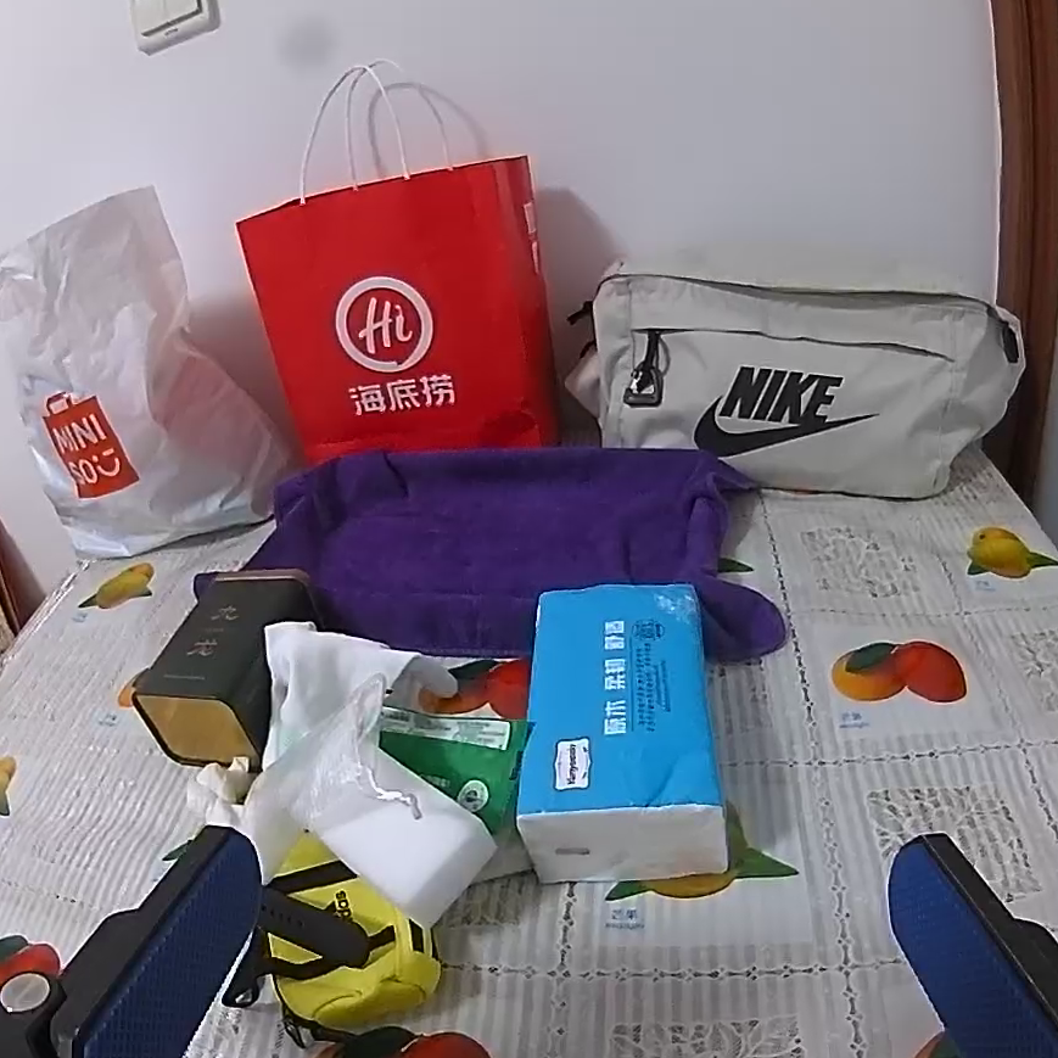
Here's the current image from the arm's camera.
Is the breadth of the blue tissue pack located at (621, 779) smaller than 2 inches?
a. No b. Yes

a. No

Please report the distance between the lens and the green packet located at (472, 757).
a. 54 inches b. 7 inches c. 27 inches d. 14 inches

d. 14 inches

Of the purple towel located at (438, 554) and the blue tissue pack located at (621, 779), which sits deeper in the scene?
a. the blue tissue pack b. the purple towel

b. the purple towel

